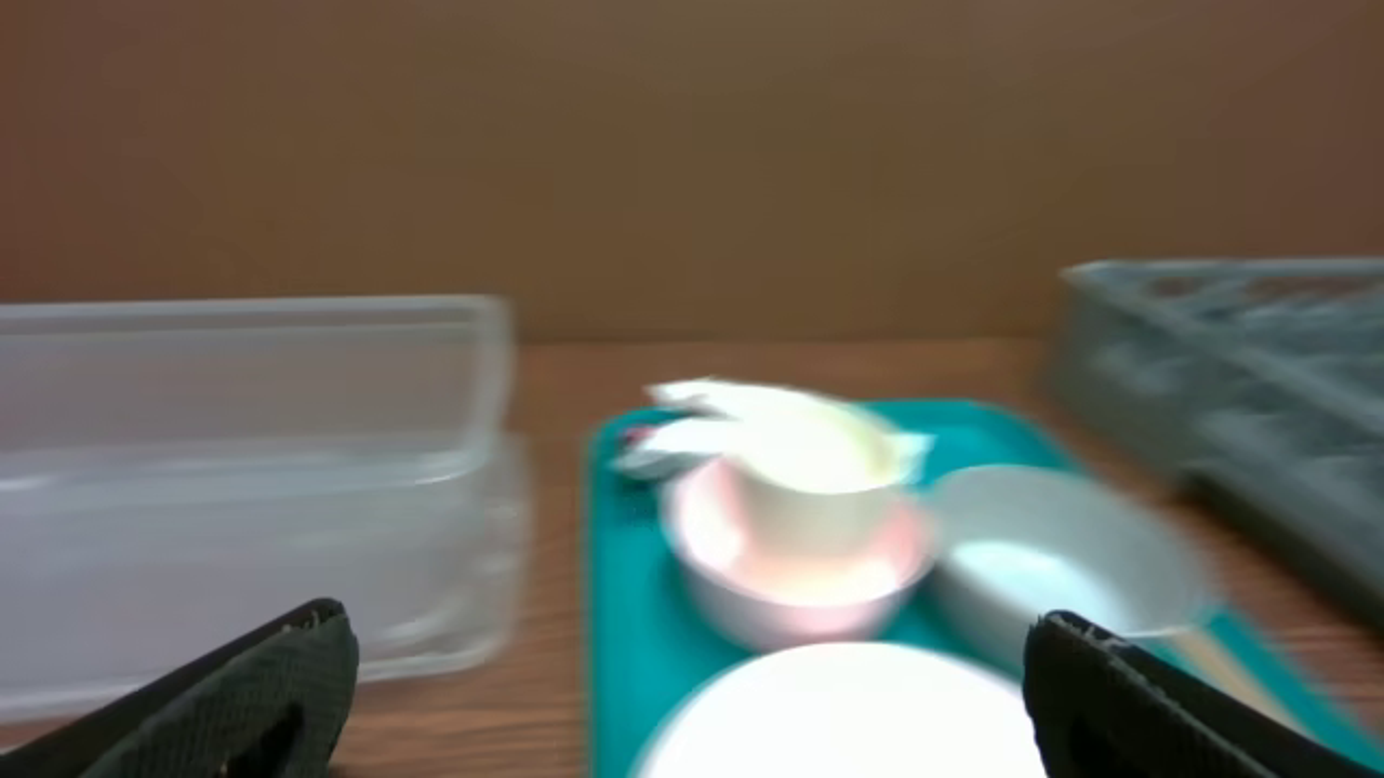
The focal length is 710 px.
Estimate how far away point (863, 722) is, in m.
0.280
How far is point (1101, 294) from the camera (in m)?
0.510
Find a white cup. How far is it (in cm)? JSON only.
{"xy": [824, 461], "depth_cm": 31.6}
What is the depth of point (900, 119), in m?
0.570
